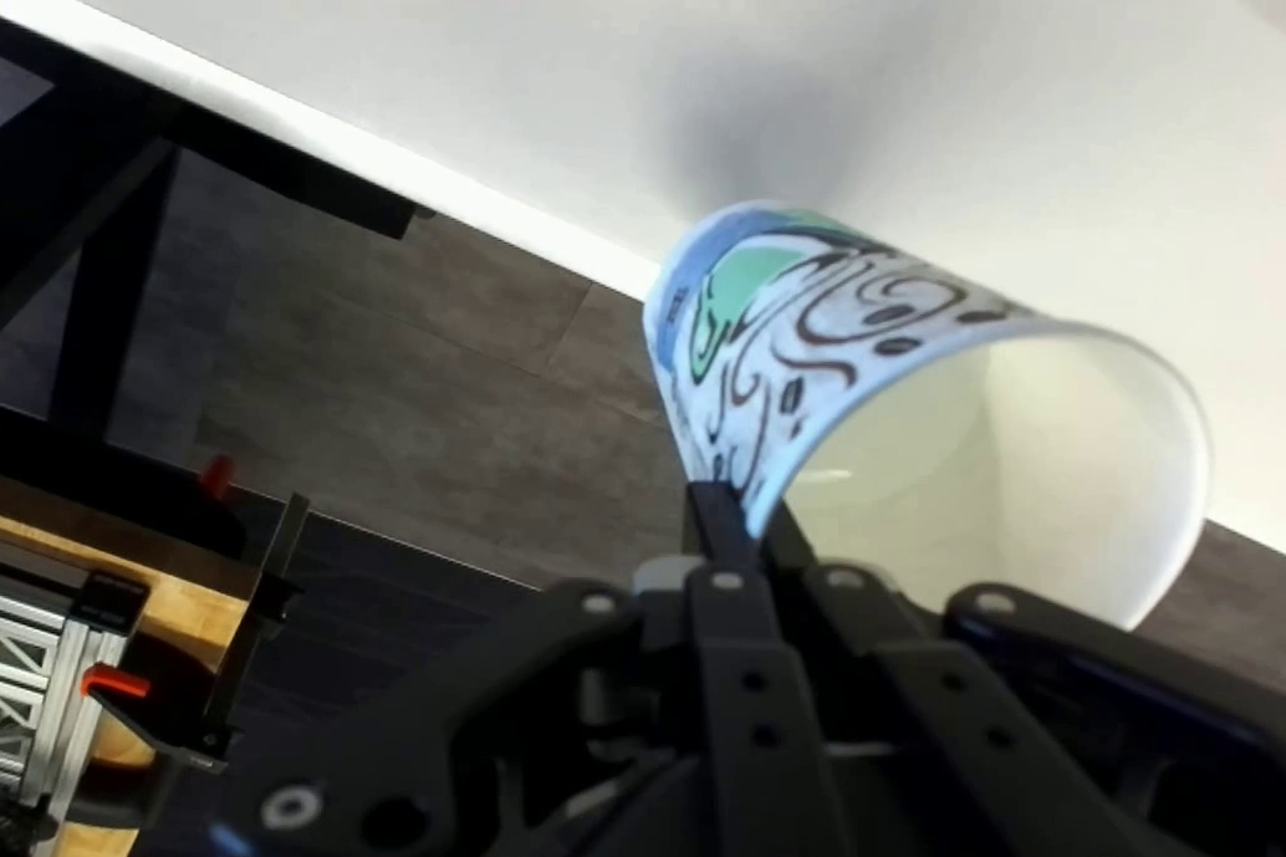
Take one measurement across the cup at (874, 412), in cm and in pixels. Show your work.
Actual span ≈ 12.6 cm
Edges: (644, 321), (1195, 539)
Span in the image = √((1195 − 644)² + (539 − 321)²) = 593 px
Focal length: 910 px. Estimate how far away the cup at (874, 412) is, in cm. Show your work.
Distance from the camera = focal length × actual span ÷ span in the image = 910 × 12.6 ÷ 593 = 19.3 cm
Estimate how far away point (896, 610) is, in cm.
12.1
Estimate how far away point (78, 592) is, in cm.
56.9
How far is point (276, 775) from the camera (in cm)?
8.9
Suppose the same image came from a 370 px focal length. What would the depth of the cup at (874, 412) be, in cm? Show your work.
Distance from the camera = focal length × actual span ÷ span in the image = 370 × 12.6 ÷ 593 = 7.9 cm
